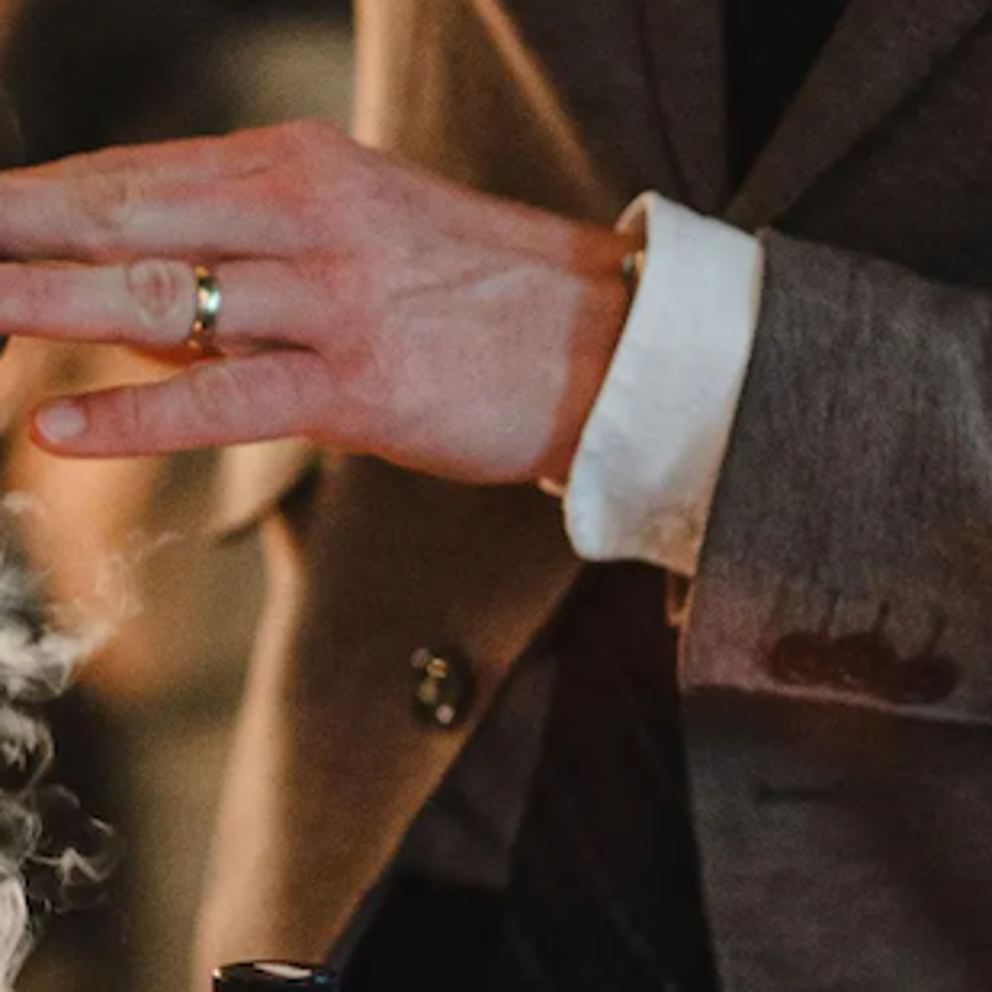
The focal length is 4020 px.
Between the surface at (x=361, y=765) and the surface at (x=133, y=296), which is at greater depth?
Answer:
The surface at (x=361, y=765) is further.
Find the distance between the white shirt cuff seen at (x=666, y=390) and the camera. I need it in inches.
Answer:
I'd say 41.3 in.
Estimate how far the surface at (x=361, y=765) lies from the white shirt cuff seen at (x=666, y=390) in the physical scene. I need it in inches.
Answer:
Just about 7.5 in.
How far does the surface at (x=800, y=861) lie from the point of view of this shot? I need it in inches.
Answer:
I'd say 44.4 in.
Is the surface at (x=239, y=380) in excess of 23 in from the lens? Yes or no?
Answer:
Yes.
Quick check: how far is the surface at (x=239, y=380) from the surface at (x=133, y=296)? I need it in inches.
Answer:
I'd say 1.4 in.
